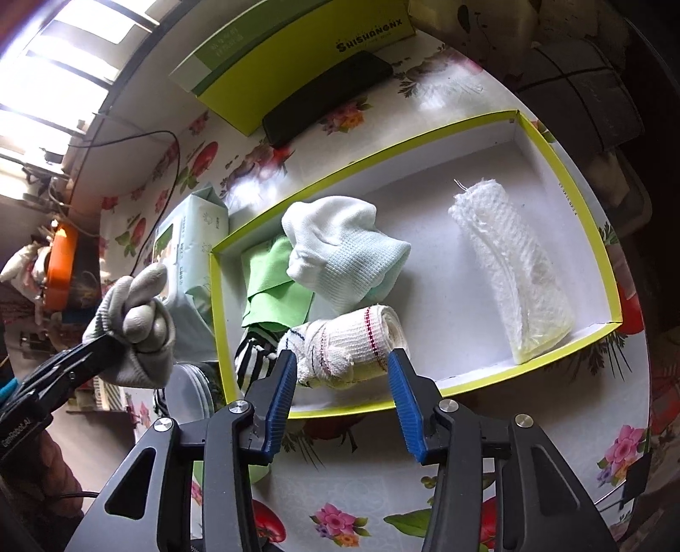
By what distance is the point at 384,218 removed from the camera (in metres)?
0.185

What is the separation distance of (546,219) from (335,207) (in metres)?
0.145

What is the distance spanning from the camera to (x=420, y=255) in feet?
0.554

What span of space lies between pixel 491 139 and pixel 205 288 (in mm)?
263

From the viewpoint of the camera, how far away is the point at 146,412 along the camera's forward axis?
338mm

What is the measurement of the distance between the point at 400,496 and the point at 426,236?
0.194 meters

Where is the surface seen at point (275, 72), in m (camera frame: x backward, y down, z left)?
(-0.224, -0.256, 0.076)

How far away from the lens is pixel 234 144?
310mm

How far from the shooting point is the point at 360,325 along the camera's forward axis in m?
0.138

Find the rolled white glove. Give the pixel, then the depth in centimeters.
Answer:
(353, 340), 13.7 centimeters

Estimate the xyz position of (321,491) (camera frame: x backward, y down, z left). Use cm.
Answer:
(-17.6, 17.5, 1.6)

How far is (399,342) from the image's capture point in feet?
0.473

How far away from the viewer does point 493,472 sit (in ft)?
0.402

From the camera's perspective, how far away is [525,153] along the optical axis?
0.138 m

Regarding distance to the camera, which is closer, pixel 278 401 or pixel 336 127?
pixel 278 401

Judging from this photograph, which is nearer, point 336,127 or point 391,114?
point 391,114

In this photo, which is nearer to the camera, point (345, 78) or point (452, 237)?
point (452, 237)

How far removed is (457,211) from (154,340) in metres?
0.181

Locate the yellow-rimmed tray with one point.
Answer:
(562, 172)
